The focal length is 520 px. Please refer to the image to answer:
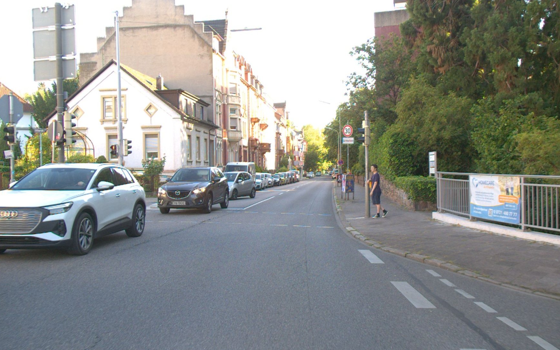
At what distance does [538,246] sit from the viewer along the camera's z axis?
9.82 meters

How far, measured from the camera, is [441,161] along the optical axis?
2226 cm

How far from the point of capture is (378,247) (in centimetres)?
1097

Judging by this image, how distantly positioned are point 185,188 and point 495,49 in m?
15.2

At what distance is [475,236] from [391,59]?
77.1ft

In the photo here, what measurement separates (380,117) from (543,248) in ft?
86.6

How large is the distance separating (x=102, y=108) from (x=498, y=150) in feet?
111

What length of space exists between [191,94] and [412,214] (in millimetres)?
39820

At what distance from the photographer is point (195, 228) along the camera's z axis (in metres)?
13.9

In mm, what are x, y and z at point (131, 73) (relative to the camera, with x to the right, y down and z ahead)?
(-12373, -8100, 43419)

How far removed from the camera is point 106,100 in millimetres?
42245

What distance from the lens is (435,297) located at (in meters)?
6.61

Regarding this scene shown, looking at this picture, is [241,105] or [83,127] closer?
[83,127]

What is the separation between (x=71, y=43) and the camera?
59.5ft

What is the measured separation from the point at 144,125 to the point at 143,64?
14216mm

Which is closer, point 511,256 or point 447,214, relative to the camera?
point 511,256

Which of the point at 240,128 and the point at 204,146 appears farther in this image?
the point at 240,128

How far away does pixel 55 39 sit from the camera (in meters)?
18.3

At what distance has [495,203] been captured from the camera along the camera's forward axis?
1218 centimetres

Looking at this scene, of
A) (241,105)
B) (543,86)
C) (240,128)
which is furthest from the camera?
(241,105)

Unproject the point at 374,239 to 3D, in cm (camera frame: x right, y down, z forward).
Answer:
(215, 140, 1176)

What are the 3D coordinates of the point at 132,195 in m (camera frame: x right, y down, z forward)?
(-3.27, 0.43, 11.54)

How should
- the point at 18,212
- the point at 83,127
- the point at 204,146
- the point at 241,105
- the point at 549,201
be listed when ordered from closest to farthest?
1. the point at 18,212
2. the point at 549,201
3. the point at 83,127
4. the point at 204,146
5. the point at 241,105
